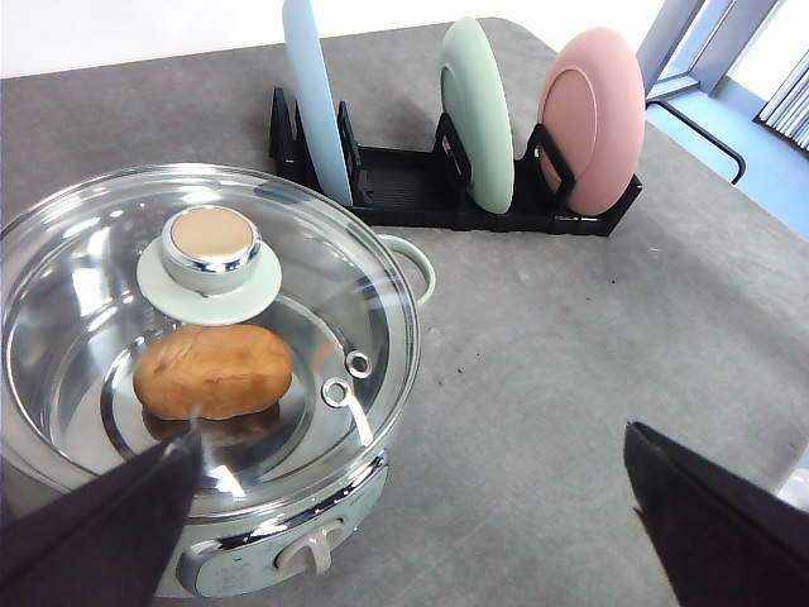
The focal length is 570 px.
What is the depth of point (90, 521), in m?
0.086
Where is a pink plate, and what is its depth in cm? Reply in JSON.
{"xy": [592, 119], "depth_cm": 59.7}
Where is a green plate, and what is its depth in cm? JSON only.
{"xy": [475, 113], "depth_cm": 54.1}
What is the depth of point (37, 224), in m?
0.333
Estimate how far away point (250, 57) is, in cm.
77.0
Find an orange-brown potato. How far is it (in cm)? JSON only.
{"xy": [212, 369], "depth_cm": 35.0}
